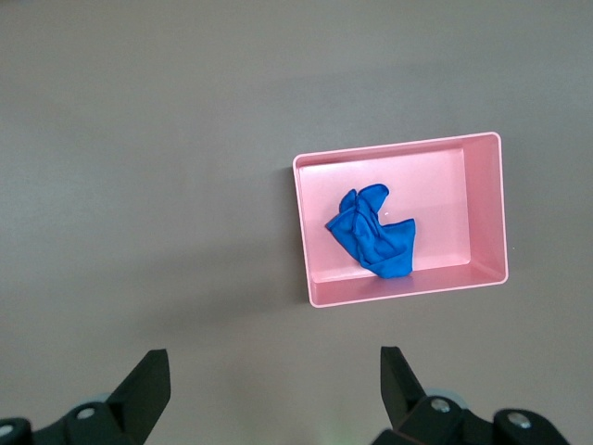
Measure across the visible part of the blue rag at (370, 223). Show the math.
Physical span ≈ 17.2 cm
Opposite edges: (345, 196), (412, 268)
Span in pixels = √((412 − 345)² + (268 − 196)²) = 98 px
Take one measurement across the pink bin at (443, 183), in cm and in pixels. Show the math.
Physical span ≈ 32.8 cm
Opposite edges: (301, 231), (503, 208)
Span in pixels = √((503 − 301)² + (231 − 208)²) = 203 px
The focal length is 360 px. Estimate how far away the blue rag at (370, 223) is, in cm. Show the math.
Distance = focal length × physical span / span in pixels = 360 × 17.2 / 98 = 63.2 cm
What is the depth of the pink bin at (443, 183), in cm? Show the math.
Distance = focal length × physical span / span in pixels = 360 × 32.8 / 203 = 58.2 cm
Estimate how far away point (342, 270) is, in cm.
65.5
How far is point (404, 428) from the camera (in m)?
0.093
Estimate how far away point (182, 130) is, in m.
0.620
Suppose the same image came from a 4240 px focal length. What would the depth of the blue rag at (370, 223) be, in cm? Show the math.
Distance = focal length × physical span / span in pixels = 4240 × 17.2 / 98 = 744.2 cm
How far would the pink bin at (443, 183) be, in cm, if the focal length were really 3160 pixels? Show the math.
Distance = focal length × physical span / span in pixels = 3160 × 32.8 / 203 = 510.6 cm
